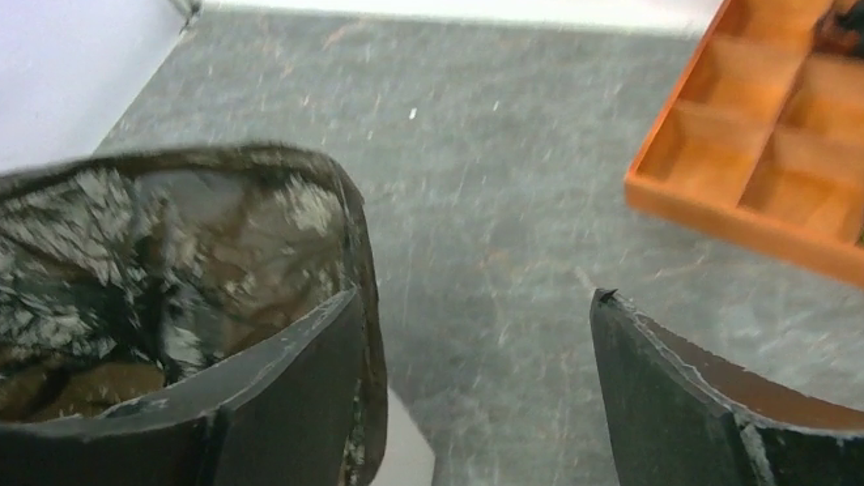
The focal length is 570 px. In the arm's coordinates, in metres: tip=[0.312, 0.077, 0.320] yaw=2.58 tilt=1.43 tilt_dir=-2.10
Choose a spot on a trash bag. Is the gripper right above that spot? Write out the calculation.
Trash bag: at (128, 263)
Spot straight below the gripper: (598, 475)
Gap right in the image: about -0.186 m
Gap up in the image: about 0.065 m
Image right, in the arm's axes = (cos(yaw), sin(yaw)) = (cos(2.58), sin(2.58)) = (-0.846, 0.533)
Image up, in the arm's axes = (-sin(yaw), cos(yaw)) = (-0.533, -0.846)
Move = gap right * image right + gap up * image up = -0.186 * (-0.846, 0.533) + 0.065 * (-0.533, -0.846) = (0.123, -0.154) m
Target = tip + move = (0.312, 0.077) + (0.123, -0.154) = (0.435, -0.077) m
Distance to move = sqrt(0.123^2 + (-0.154)^2) = 0.197 m
Lined up (within 0.02 m)? 0.197 >= 0.02, so no
